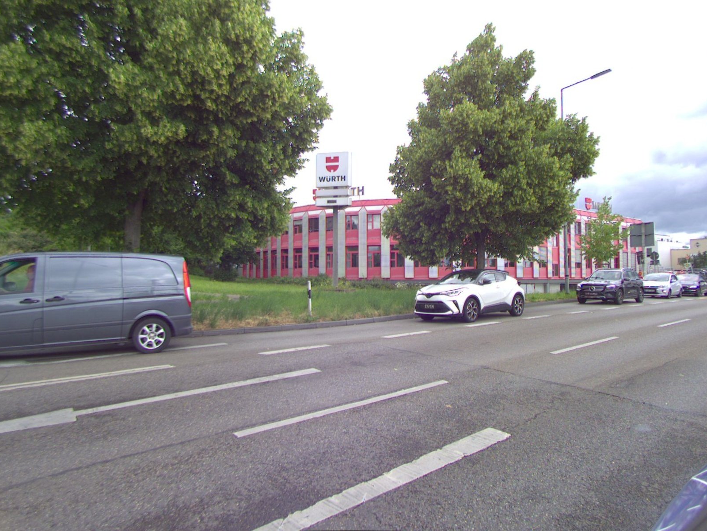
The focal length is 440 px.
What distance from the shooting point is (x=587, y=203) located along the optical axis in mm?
48540

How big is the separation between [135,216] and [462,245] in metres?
13.2

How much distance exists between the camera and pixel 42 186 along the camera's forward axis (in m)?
11.2

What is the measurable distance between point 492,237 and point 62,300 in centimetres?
1711

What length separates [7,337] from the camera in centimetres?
714

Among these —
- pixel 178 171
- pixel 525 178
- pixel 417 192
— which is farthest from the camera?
pixel 417 192

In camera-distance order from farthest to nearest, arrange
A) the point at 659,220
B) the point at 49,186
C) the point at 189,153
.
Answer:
1. the point at 659,220
2. the point at 49,186
3. the point at 189,153

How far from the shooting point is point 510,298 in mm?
13846

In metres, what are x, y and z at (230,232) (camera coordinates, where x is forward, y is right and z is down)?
(13.29, -3.72, -0.97)

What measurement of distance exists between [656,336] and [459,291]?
4.66m

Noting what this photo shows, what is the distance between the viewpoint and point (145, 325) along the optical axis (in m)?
8.02

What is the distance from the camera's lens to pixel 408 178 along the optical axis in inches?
844

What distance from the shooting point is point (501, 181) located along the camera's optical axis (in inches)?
681

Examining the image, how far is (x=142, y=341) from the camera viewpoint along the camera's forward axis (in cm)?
798

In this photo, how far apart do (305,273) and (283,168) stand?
104 ft

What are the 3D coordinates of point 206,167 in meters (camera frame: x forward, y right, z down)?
(11.37, -3.81, -2.45)

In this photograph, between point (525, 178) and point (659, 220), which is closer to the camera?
point (525, 178)

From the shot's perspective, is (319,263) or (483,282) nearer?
(483,282)

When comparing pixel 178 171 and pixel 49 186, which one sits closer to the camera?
pixel 178 171

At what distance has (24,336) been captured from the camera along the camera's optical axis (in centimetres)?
724

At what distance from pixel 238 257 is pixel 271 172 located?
119 ft

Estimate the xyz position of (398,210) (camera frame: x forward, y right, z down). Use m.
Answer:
(19.27, 2.00, -2.32)

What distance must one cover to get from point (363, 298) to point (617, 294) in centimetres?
1252
